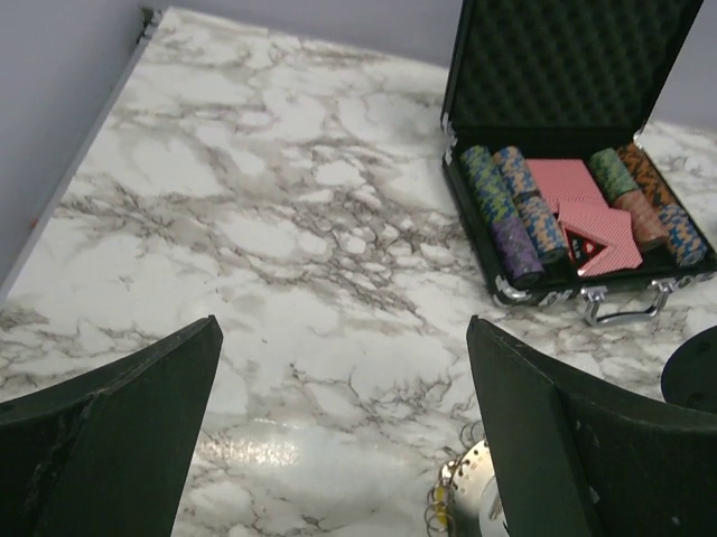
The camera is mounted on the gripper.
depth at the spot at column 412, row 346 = 42 centimeters
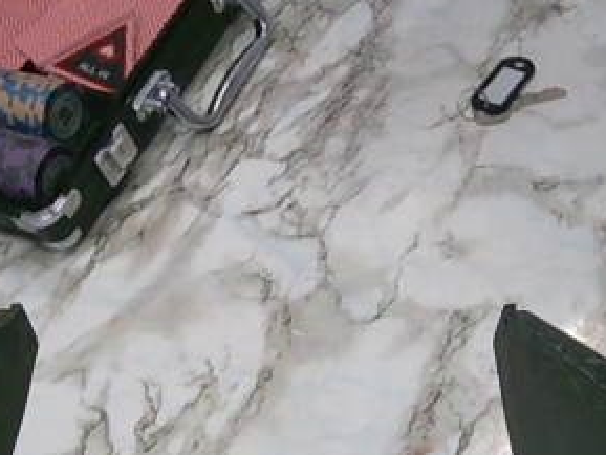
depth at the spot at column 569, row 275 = 39 centimeters
